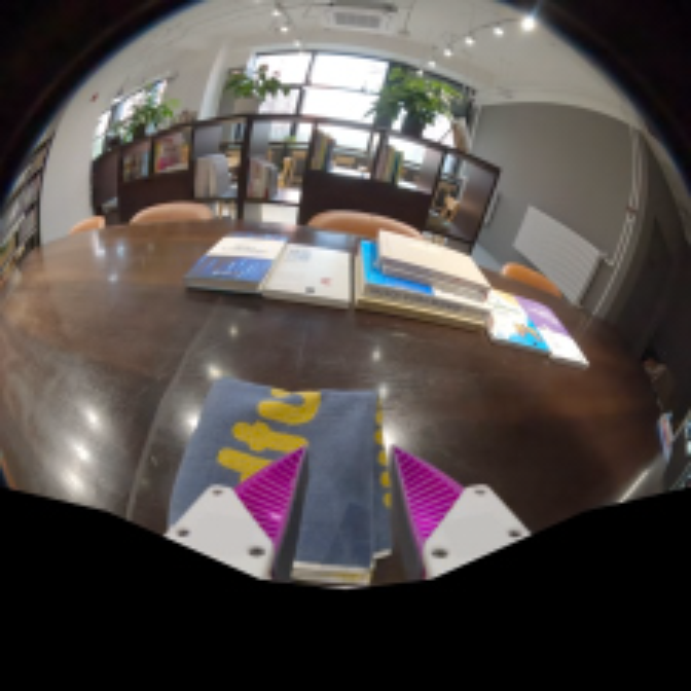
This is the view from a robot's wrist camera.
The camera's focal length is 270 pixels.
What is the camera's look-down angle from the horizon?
41°

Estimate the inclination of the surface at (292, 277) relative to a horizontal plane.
1°

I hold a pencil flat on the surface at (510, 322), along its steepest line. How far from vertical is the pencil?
89°

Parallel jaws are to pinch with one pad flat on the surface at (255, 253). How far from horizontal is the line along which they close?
89°

